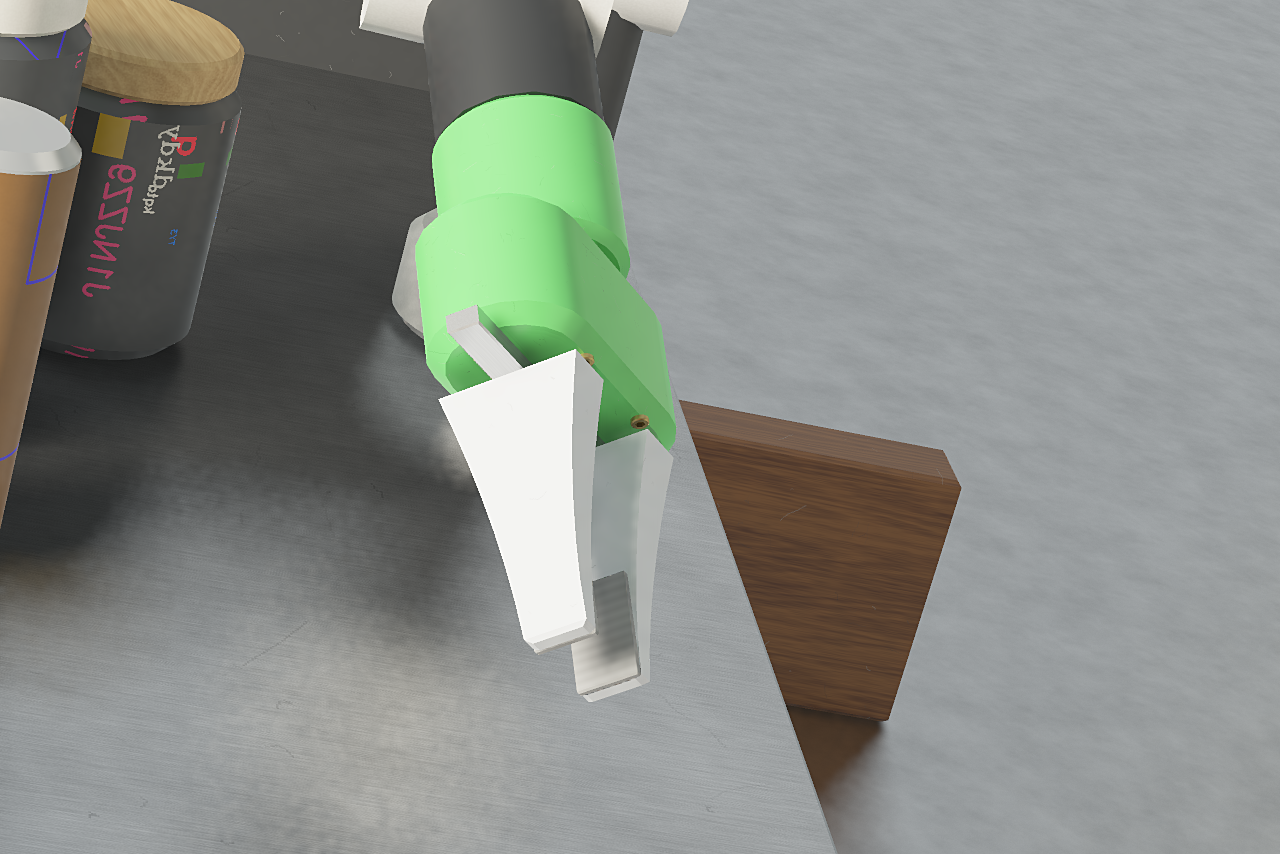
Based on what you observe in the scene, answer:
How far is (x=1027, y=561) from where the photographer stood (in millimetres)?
3715

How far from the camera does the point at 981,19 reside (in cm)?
545.4

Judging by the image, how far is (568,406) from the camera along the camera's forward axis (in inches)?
40.28

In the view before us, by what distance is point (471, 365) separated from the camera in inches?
40.91

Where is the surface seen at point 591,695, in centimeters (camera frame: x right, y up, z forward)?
(-1.2, -6.8, 103.1)

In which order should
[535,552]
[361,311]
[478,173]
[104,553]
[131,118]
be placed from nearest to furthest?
1. [535,552]
2. [478,173]
3. [104,553]
4. [131,118]
5. [361,311]

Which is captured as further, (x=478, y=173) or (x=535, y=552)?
(x=478, y=173)

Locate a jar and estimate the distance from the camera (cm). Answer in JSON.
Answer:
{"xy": [144, 178], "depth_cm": 132.7}

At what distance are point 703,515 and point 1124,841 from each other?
1915mm

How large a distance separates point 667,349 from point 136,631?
281.1cm

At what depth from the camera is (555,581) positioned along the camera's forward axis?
3.306 ft

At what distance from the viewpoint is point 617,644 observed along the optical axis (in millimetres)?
1031

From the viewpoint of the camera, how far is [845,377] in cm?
403.8

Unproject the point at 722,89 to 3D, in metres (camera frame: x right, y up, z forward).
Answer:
(0.099, 0.404, 4.841)

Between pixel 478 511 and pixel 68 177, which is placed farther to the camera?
pixel 478 511

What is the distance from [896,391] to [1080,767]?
0.782 metres

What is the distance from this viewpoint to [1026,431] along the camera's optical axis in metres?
4.030

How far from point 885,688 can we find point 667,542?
197.4cm
